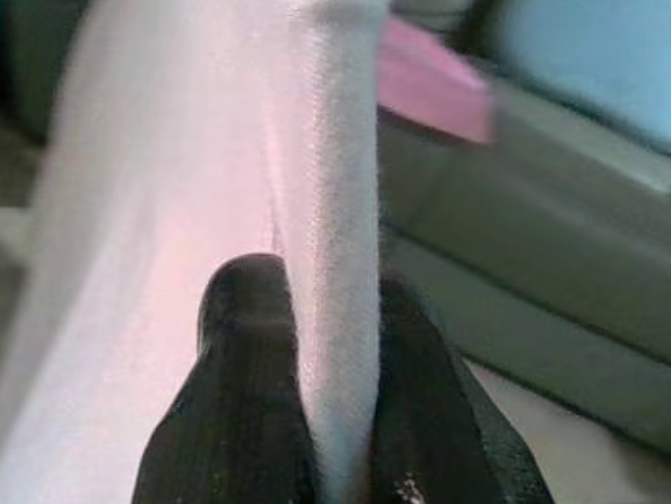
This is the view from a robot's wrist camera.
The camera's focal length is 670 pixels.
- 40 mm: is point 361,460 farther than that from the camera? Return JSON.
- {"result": true}
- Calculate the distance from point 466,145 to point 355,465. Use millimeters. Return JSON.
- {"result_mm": 989}
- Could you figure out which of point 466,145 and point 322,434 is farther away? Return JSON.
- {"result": "point 466,145"}
